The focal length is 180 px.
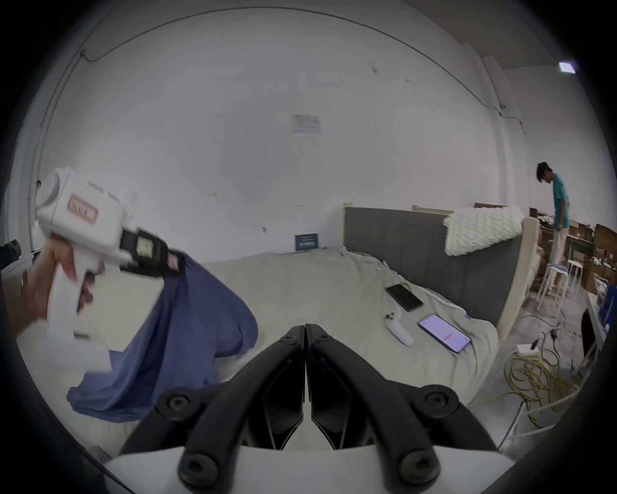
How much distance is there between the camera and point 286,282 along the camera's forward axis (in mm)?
780

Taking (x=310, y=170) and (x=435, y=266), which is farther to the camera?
(x=310, y=170)

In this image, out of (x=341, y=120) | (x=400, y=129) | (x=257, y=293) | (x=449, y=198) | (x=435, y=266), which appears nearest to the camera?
(x=435, y=266)

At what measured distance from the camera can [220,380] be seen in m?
0.298

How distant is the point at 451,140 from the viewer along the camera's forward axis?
1.580 meters

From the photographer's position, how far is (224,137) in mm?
1041

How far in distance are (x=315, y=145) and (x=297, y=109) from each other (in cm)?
32.6

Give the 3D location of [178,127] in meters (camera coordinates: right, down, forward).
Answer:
(-0.950, -0.869, 0.912)

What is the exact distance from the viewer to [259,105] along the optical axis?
1.042 metres

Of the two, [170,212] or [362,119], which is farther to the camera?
[362,119]

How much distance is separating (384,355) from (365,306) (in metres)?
0.207

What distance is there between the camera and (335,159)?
1.292 metres

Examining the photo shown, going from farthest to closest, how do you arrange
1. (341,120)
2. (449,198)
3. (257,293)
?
(449,198) → (341,120) → (257,293)

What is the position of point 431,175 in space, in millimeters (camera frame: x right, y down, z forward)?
(1323, -773, 1588)

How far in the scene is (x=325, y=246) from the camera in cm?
140.6

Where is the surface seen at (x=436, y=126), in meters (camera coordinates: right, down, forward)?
(1.496, -1.415, 1.473)

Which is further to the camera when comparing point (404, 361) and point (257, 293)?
point (257, 293)

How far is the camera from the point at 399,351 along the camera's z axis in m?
0.371

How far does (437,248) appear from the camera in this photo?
540mm

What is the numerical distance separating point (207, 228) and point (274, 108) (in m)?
1.002

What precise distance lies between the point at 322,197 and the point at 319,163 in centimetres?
26.5

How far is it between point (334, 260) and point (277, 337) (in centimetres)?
62.1

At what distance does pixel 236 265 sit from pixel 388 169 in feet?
4.762
